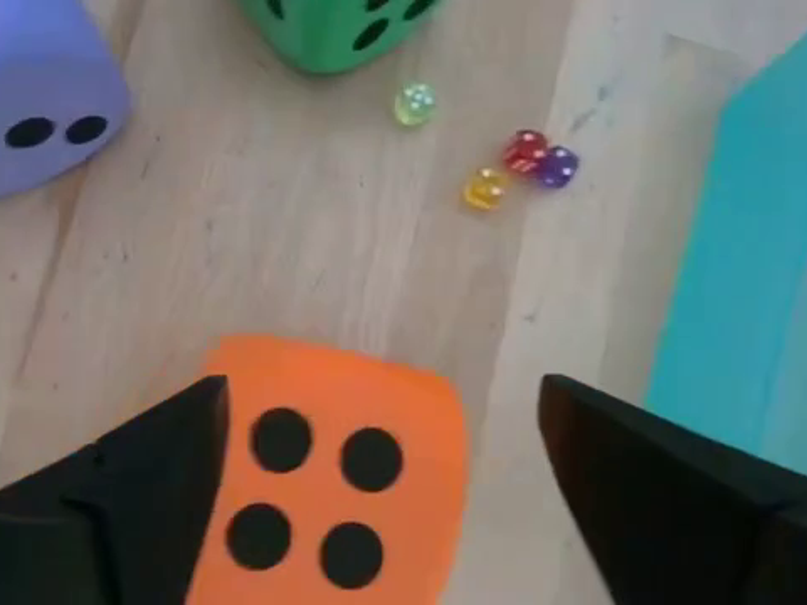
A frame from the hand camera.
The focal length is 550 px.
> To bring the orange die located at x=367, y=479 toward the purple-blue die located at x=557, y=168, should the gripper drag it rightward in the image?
Yes.
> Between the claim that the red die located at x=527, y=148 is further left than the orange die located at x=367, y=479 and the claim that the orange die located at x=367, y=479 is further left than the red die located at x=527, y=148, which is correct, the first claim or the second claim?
The second claim.
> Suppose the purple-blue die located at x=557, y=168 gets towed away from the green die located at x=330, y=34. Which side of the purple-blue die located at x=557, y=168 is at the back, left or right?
Left.
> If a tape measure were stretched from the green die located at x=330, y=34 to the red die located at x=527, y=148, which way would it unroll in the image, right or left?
Right.
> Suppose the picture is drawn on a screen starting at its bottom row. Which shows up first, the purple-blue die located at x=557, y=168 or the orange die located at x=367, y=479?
The orange die.
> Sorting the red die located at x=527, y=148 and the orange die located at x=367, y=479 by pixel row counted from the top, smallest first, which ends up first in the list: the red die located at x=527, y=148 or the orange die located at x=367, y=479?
The red die.
